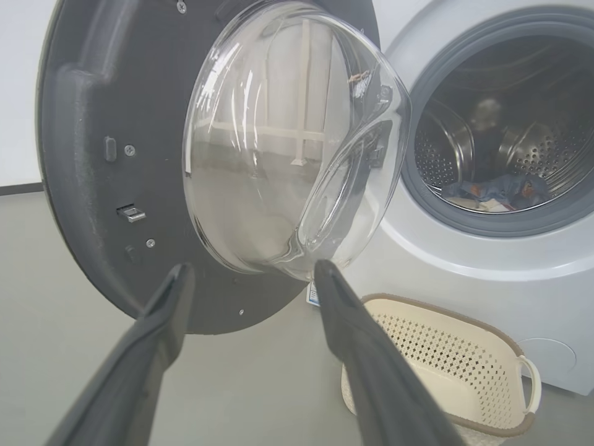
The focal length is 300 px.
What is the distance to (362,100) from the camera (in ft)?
0.99

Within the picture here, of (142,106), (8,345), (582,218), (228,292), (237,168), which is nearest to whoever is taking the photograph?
(142,106)

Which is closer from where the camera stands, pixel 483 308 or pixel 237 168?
pixel 237 168

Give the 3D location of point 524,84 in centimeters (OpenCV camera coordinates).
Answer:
(46.9, -28.6, 64.9)

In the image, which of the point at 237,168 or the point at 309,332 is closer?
the point at 237,168

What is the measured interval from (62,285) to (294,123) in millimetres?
885

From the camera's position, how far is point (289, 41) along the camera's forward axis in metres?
0.25

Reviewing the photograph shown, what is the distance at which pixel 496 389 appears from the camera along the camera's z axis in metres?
0.56

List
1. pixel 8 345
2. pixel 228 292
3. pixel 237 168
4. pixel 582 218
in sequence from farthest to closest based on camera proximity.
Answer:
pixel 8 345
pixel 582 218
pixel 228 292
pixel 237 168

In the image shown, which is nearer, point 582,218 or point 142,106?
point 142,106

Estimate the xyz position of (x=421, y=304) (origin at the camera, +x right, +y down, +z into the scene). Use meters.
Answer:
(0.239, 0.158, 0.614)

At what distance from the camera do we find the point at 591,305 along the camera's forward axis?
1.663 ft

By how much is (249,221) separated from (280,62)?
0.14 metres

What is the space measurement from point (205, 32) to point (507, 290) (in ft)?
1.98

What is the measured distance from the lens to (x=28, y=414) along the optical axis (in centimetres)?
48.4

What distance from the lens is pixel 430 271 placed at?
59.5 centimetres

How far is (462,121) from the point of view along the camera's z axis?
0.75m

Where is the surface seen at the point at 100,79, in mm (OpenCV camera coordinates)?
(-118, -87, 166)

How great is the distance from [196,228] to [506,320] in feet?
1.91

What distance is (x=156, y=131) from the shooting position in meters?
0.20

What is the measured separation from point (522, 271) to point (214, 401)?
58.4 cm

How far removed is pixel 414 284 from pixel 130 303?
0.53 meters

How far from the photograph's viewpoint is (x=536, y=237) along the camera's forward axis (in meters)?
0.52
